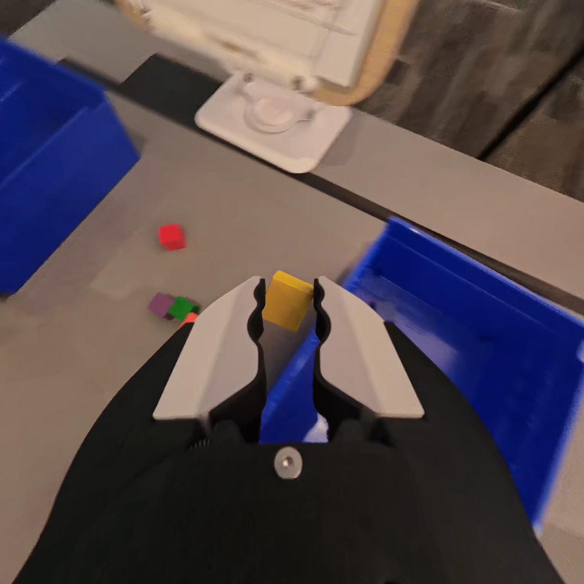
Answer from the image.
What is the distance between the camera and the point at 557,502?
267 millimeters
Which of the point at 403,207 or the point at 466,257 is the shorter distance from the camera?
The point at 466,257
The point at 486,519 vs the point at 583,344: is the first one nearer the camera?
Yes
